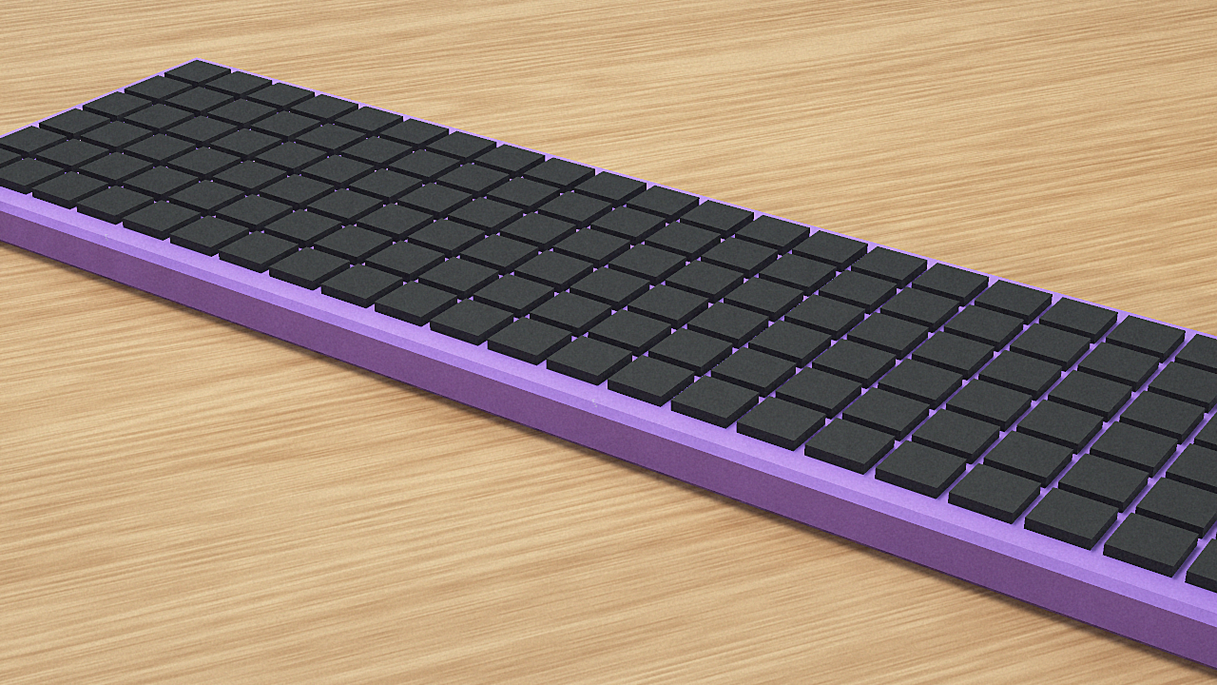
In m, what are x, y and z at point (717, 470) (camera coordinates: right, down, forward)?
(0.026, 0.031, 0.514)

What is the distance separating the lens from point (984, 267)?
0.64 meters

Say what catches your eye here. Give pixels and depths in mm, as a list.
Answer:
- keyboard [665,333]: 561 mm

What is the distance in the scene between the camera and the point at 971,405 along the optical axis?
525mm

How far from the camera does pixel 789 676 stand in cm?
45.4

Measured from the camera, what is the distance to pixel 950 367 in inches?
21.44

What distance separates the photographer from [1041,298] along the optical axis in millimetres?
579

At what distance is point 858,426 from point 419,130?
225 millimetres

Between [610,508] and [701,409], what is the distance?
0.03m

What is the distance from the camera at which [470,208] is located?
0.63 metres

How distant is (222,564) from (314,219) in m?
0.16

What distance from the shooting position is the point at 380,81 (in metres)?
0.77

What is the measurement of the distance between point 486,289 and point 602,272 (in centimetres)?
3.4

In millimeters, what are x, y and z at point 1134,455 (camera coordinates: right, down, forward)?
(126, 27, 505)

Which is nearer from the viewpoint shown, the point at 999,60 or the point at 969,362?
the point at 969,362

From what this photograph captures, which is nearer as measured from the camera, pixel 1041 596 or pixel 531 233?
pixel 1041 596

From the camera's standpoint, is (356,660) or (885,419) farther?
(885,419)

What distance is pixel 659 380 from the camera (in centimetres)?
53.5
